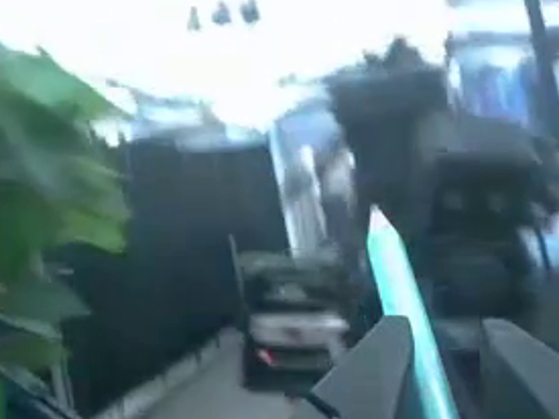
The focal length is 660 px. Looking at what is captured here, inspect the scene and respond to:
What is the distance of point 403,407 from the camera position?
0.253 feet

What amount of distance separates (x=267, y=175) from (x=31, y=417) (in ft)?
12.666

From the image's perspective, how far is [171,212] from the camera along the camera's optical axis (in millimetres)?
3870

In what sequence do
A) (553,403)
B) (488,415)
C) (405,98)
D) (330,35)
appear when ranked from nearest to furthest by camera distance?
(553,403)
(488,415)
(405,98)
(330,35)

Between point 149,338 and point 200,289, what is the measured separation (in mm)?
429

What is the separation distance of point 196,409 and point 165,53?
2.097m

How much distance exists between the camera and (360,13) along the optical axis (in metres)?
3.912

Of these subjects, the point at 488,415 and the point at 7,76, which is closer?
the point at 488,415

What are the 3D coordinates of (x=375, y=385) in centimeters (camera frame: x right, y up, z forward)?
(1.1, -2.1, 7.7)

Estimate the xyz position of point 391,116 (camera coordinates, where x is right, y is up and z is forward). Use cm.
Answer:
(5.3, 4.3, 30.7)

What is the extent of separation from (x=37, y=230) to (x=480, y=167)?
0.622 ft

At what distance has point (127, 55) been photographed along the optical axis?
4.197 m

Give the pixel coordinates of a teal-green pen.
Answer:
[423,348]

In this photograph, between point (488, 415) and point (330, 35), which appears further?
point (330, 35)

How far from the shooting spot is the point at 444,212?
26.5cm

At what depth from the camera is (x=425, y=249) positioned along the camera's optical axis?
0.875ft

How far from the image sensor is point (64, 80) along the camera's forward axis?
12.04 inches

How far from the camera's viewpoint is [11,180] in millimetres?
291
